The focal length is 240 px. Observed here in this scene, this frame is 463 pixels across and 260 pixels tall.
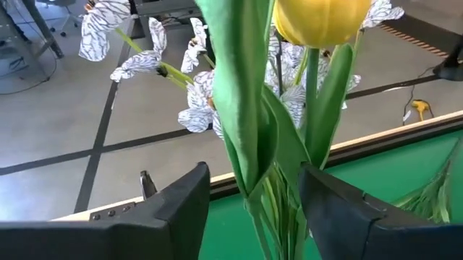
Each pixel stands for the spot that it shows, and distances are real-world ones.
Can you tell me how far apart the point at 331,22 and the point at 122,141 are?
5.913 feet

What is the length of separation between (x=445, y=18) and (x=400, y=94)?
190.9cm

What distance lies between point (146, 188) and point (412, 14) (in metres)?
3.950

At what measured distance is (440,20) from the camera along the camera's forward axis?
9.206ft

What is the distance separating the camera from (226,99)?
8.5 centimetres

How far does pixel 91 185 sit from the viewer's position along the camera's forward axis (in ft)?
4.670

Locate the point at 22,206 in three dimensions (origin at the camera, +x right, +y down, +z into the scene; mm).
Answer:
(-1226, 431, 1349)

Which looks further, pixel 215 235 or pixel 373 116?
pixel 373 116

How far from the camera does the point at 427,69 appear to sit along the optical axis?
2.087 m

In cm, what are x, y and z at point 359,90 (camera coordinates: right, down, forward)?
(104.4, -34.4, 192.5)

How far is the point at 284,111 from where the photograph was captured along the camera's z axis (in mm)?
113

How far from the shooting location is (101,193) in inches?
53.91

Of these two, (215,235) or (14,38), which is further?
(14,38)

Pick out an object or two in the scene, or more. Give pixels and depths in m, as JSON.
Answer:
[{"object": "bloom", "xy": [318, 22], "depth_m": 0.091}]

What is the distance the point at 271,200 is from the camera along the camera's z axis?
13.5 centimetres

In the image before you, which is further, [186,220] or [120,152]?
[120,152]

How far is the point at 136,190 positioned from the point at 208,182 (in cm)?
143.0

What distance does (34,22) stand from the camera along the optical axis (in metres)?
2.638
